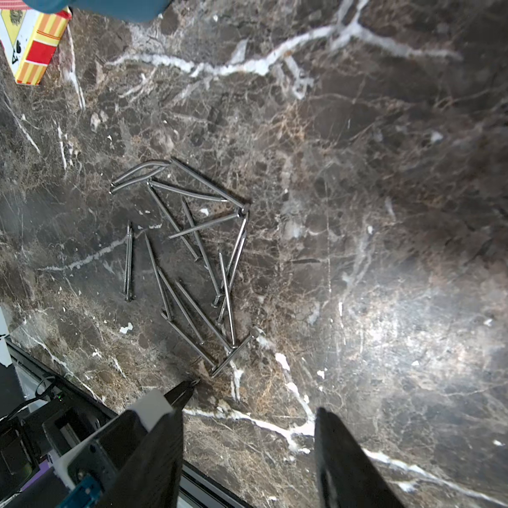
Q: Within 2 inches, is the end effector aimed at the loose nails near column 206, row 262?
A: Yes.
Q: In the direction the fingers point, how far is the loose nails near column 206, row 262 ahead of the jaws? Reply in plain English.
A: Roughly 5.0 inches.
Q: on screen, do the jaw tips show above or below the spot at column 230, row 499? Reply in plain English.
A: The jaw tips appear above the spot at column 230, row 499 in the frame.
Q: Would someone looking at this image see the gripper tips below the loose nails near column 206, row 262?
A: Yes.
